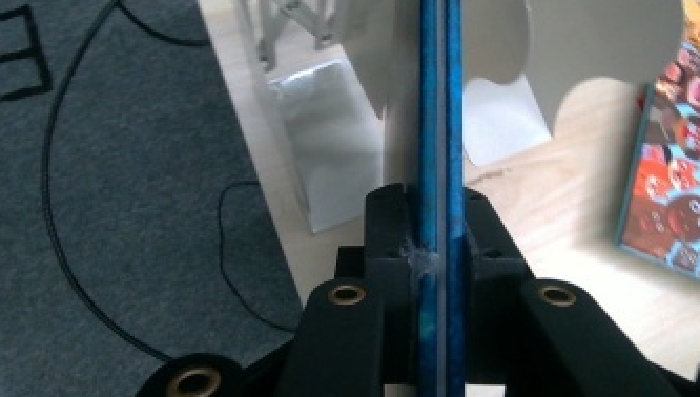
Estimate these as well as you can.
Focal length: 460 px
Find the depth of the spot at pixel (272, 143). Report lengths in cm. approx. 38.0 cm
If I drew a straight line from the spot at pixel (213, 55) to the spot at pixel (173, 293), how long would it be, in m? approx. 0.535 m
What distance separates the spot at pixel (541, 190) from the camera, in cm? approx. 40.0 cm
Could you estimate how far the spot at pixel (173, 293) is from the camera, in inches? approx. 38.2 in
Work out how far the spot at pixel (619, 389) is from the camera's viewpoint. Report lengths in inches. approx. 2.0 in
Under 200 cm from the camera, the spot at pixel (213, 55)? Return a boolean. true
